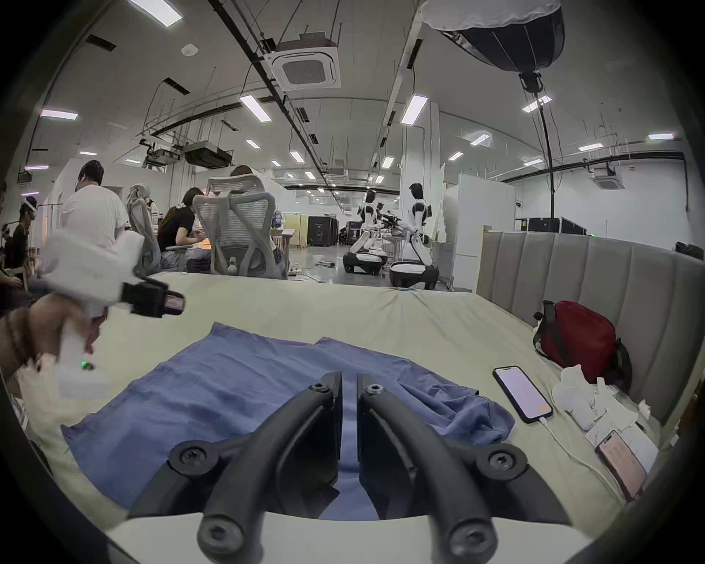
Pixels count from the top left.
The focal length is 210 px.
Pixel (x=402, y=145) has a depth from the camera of 5587 millimetres.
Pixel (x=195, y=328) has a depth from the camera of 457 millimetres.
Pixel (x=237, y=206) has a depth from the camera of 937 millimetres.
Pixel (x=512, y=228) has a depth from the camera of 2486 millimetres.
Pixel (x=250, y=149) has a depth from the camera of 5795 millimetres.
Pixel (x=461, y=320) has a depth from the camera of 649 millimetres.
